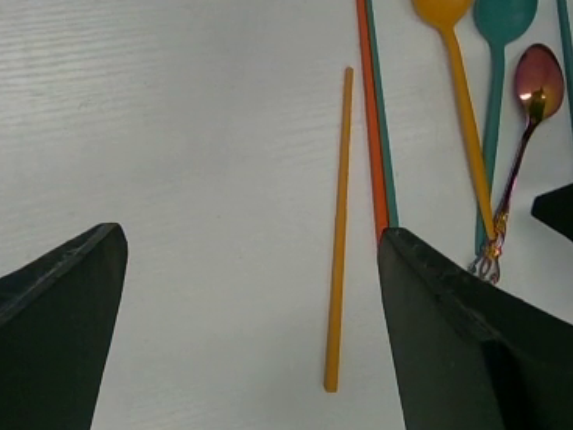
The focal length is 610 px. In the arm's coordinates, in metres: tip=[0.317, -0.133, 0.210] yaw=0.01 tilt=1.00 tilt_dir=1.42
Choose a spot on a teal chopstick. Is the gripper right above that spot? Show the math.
Teal chopstick: pixel (383, 130)
Where the gripper would land: (180, 231)
Error right in the picture: about 0.117 m
Error up in the picture: about 0.060 m
Picture right, in the arm's axes = (cos(yaw), sin(yaw)) = (cos(0.01), sin(0.01)) = (1.000, 0.010)
Picture up, in the arm's axes = (-sin(yaw), cos(yaw)) = (-0.010, 1.000)
Move = error right * picture right + error up * picture up = 0.117 * (1.000, 0.010) + 0.060 * (-0.010, 1.000) = (0.116, 0.061) m
Goal = tip + move = (0.317, -0.133) + (0.116, 0.061) = (0.433, -0.072) m
Length of the move = sqrt(0.116^2 + 0.061^2) = 0.131 m
Lined up (within 0.02 m)? 0.131 >= 0.02, so no
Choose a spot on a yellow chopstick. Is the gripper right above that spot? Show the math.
Yellow chopstick: pixel (340, 237)
Where the gripper would land: (180, 231)
Error right in the picture: about 0.091 m
Error up in the picture: about -0.003 m
Picture right, in the arm's axes = (cos(yaw), sin(yaw)) = (cos(0.01), sin(0.01)) = (1.000, 0.010)
Picture up, in the arm's axes = (-sin(yaw), cos(yaw)) = (-0.010, 1.000)
Move = error right * picture right + error up * picture up = 0.091 * (1.000, 0.010) + (-0.003) * (-0.010, 1.000) = (0.091, -0.002) m
Goal = tip + move = (0.317, -0.133) + (0.091, -0.002) = (0.408, -0.135) m
Length of the move = sqrt(0.091^2 + (-0.002)^2) = 0.091 m
Lined up (within 0.02 m)? 0.091 >= 0.02, so no
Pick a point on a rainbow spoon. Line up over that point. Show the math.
Rainbow spoon: pixel (537, 80)
Where the gripper would land: (180, 231)
Error right in the picture: about 0.215 m
Error up in the picture: about 0.094 m
Picture right, in the arm's axes = (cos(yaw), sin(yaw)) = (cos(0.01), sin(0.01)) = (1.000, 0.010)
Picture up, in the arm's axes = (-sin(yaw), cos(yaw)) = (-0.010, 1.000)
Move = error right * picture right + error up * picture up = 0.215 * (1.000, 0.010) + 0.094 * (-0.010, 1.000) = (0.214, 0.096) m
Goal = tip + move = (0.317, -0.133) + (0.214, 0.096) = (0.531, -0.037) m
Length of the move = sqrt(0.214^2 + 0.096^2) = 0.235 m
Lined up to begin with (within 0.02 m)? 0.235 >= 0.02, so no
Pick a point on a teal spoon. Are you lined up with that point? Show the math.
Teal spoon: pixel (505, 5)
Where the gripper would land: (180, 231)
Error right in the picture: about 0.190 m
Error up in the picture: about 0.137 m
Picture right, in the arm's axes = (cos(yaw), sin(yaw)) = (cos(0.01), sin(0.01)) = (1.000, 0.010)
Picture up, in the arm's axes = (-sin(yaw), cos(yaw)) = (-0.010, 1.000)
Move = error right * picture right + error up * picture up = 0.190 * (1.000, 0.010) + 0.137 * (-0.010, 1.000) = (0.189, 0.139) m
Goal = tip + move = (0.317, -0.133) + (0.189, 0.139) = (0.506, 0.006) m
Length of the move = sqrt(0.189^2 + 0.139^2) = 0.235 m
Lined up (within 0.02 m)? 0.235 >= 0.02, so no
